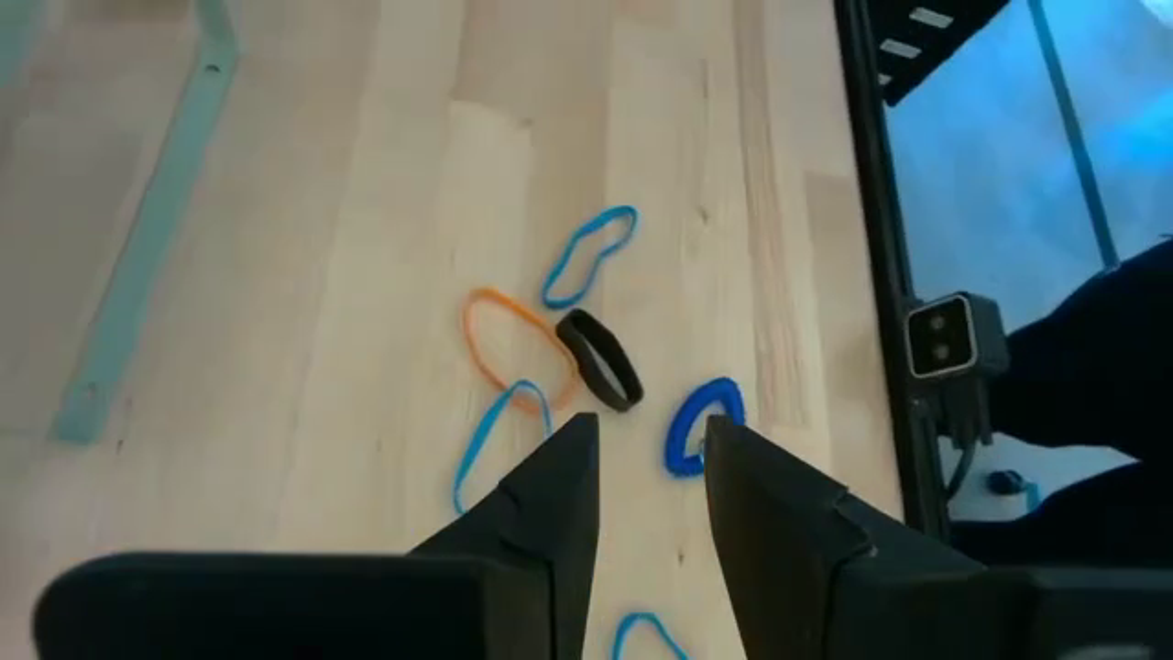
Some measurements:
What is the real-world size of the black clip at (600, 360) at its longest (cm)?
5.7cm.
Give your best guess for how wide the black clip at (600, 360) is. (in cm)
2.5cm.
